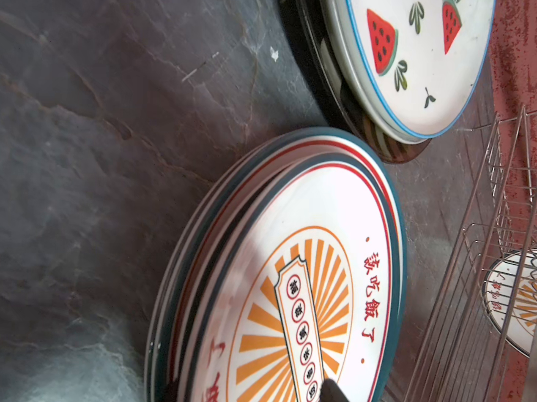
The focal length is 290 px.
Is the watermelon-printed plate at (411,32) more or less of a hazard to an arm working on the left side of the view than to one on the right?
Answer:
Less
Someone directly in front of the camera, looking back at it, wants to face the watermelon-printed plate at (411,32). Should they turn right or left?
Answer:
Left
